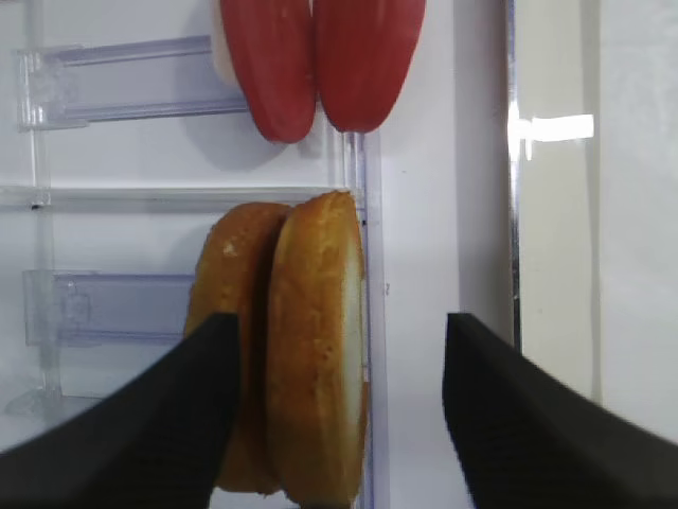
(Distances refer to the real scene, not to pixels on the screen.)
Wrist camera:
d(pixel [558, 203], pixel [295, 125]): 109 millimetres
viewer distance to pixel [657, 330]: 202 millimetres
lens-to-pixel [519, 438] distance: 76 millimetres
